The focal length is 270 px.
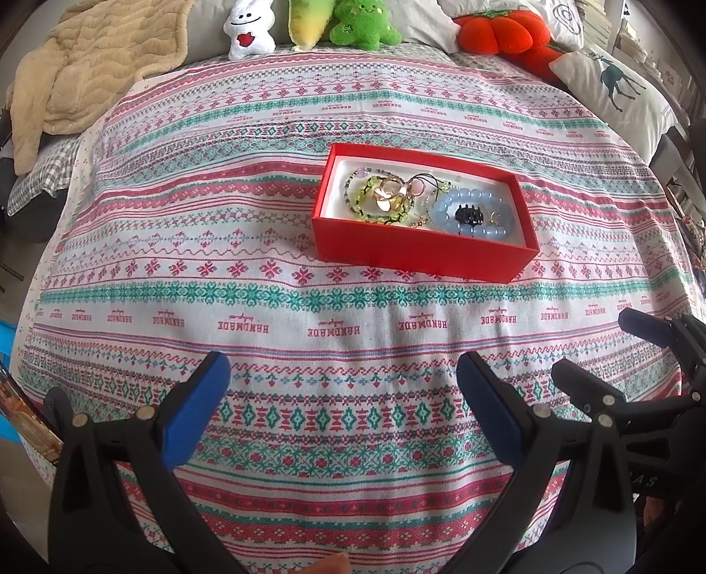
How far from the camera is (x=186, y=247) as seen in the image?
218 mm

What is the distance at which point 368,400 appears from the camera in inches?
7.01

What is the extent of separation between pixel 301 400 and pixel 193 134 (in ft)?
1.188

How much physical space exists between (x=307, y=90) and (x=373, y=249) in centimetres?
30.2

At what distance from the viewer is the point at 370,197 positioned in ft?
0.704

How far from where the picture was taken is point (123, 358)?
17.8cm

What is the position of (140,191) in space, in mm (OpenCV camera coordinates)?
(-262, -114, 270)

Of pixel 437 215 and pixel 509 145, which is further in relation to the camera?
pixel 509 145

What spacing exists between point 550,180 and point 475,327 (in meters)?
0.261

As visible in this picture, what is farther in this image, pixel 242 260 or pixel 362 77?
pixel 362 77

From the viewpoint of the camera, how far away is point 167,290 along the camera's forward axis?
0.195m

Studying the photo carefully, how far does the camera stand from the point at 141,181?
28.2 cm

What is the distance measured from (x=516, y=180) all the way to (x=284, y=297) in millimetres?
234

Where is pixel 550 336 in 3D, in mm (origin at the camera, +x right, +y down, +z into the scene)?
(192, 52, 192)

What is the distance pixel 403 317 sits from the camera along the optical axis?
0.205 m

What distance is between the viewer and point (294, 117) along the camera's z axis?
0.303 metres

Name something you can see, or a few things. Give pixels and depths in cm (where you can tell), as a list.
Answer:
- patterned bedspread (220,247): 22.1 cm
- pale blue bead bracelet (475,211)
- red box (424,254): 20.1 cm
- green beaded bracelet (375,201)

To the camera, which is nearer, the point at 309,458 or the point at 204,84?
the point at 309,458
